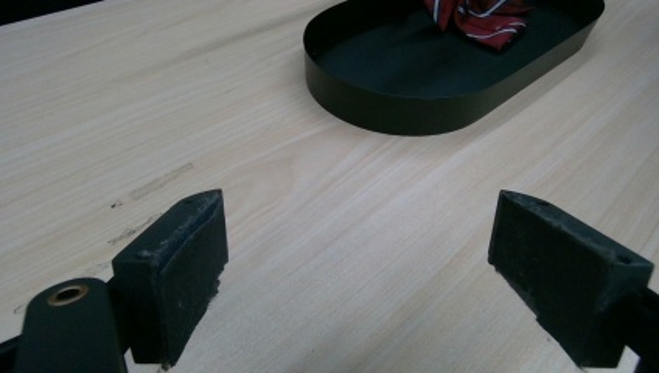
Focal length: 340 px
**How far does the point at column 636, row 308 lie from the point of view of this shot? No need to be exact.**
About 6 centimetres.

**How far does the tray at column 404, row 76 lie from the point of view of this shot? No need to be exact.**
About 27 centimetres.

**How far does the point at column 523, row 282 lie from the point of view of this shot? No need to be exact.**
About 8 centimetres.

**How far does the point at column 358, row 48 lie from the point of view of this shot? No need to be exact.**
About 30 centimetres.

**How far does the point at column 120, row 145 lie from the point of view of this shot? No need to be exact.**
About 23 centimetres.

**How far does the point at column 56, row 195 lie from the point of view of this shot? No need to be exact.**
About 20 centimetres.

